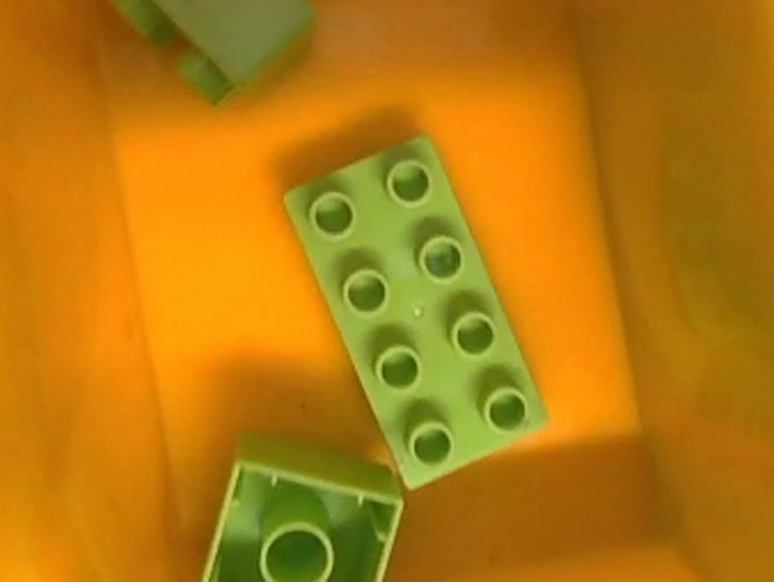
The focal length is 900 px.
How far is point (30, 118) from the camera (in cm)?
12.9
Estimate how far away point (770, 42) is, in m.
0.12
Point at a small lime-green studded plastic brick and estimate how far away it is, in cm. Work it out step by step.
Location: (381, 223)
Opposite edges: (354, 163), (480, 458)
Size in pixels = √((480 − 354)² + (458 − 163)²) = 321 px
Actual size ≈ 6.3 cm
Depth = focal length × actual size / size in pixels = 900 × 6.3 / 321 = 17.7 cm
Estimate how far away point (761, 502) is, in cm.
14.3
